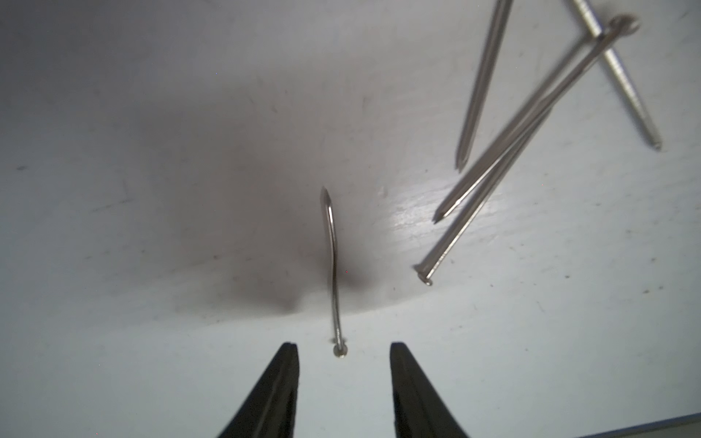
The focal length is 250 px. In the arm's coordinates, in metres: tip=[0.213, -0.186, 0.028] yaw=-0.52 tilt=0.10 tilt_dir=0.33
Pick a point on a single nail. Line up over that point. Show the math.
Single nail: pixel (333, 265)
Going straight down, the gripper lands at: (344, 315)
Error right in the image ≈ -0.004 m
Error up in the image ≈ 0.025 m
Image right, in the arm's axes = (cos(yaw), sin(yaw)) = (cos(-0.52), sin(-0.52)) = (0.868, -0.497)
Image up, in the arm's axes = (-sin(yaw), cos(yaw)) = (0.497, 0.868)
Move = error right × image right + error up × image up = -0.004 × (0.868, -0.497) + 0.025 × (0.497, 0.868) = (0.009, 0.024) m
Goal = tip + move = (0.213, -0.186) + (0.009, 0.024) = (0.222, -0.162) m
Length of the move = √(0.009² + 0.024²) = 0.026 m
Already lined up (within 0.02 m)? 0.026 ≥ 0.02, so no
